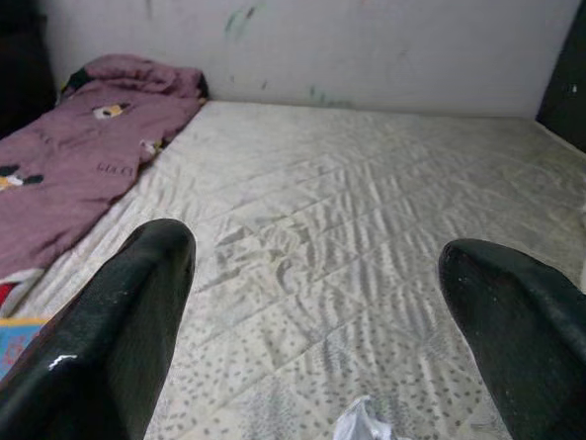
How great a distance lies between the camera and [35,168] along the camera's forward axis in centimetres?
95.0

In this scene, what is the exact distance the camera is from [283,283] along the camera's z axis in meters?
0.676

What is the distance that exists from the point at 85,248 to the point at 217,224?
9.66 inches

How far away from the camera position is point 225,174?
100.6 centimetres

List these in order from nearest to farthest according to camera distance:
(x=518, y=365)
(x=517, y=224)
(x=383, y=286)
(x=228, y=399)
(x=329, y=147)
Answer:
(x=518, y=365), (x=228, y=399), (x=383, y=286), (x=517, y=224), (x=329, y=147)

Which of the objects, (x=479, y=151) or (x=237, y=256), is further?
(x=479, y=151)

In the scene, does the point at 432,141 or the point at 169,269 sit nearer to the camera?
the point at 169,269

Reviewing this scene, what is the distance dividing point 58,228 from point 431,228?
0.730 meters

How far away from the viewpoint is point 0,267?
64.8 centimetres

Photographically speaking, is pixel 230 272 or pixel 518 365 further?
pixel 230 272

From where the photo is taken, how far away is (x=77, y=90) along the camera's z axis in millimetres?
1409

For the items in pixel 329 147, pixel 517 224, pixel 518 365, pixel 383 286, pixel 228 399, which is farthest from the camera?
pixel 329 147

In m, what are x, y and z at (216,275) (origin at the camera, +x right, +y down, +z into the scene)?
(-0.130, 0.095, 0.688)

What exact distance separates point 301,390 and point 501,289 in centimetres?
47.5

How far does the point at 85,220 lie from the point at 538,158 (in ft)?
4.023

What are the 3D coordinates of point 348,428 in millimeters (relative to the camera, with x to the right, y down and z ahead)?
(61, 229, 438)

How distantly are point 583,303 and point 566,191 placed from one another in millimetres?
1164

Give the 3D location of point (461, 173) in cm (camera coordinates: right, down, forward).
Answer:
(45.6, -12.5, 108.0)

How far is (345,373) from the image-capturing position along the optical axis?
0.529 m

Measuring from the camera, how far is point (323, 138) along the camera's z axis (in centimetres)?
123.7

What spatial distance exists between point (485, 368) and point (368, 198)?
863mm

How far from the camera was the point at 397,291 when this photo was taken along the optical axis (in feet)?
2.198

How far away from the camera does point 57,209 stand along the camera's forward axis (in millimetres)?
813
